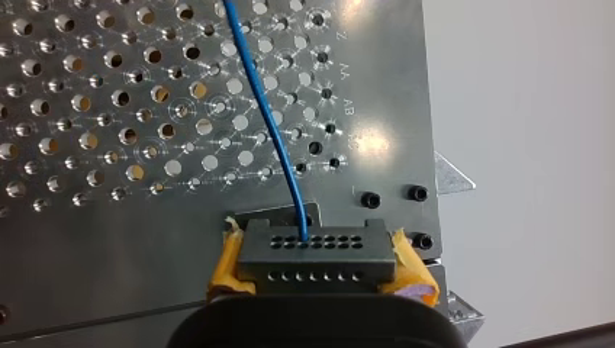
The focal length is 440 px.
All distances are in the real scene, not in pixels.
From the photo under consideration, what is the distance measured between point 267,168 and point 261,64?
0.189 ft

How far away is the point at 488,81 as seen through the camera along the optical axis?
30.0cm

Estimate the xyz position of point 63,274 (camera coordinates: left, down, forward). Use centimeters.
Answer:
(13.3, 4.8, 23.8)

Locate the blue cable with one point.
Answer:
(269, 118)

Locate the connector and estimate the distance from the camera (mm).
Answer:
(319,250), 122 mm

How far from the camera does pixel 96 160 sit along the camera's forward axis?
233 millimetres

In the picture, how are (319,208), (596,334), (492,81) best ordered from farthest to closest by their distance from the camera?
(596,334) → (492,81) → (319,208)

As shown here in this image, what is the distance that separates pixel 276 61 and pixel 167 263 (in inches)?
5.04

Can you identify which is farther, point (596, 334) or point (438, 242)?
point (596, 334)

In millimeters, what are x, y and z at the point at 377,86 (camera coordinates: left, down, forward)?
(-40, -58, 253)

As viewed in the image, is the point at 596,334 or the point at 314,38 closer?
the point at 314,38

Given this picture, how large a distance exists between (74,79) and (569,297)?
371 mm

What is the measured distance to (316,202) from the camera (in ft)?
0.84

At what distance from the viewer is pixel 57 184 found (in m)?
0.23

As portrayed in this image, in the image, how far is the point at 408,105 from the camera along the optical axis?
257 millimetres

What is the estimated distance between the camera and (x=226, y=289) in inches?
4.63

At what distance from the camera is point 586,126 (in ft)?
1.04

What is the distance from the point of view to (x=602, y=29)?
0.31 m

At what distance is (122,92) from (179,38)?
0.135 ft
